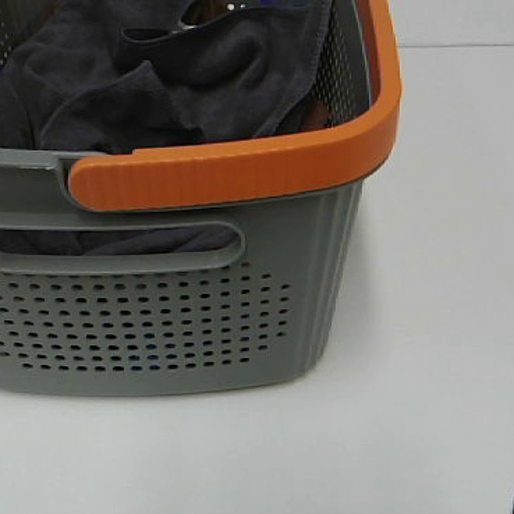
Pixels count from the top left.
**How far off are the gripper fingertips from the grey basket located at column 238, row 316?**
approximately 24.0 cm

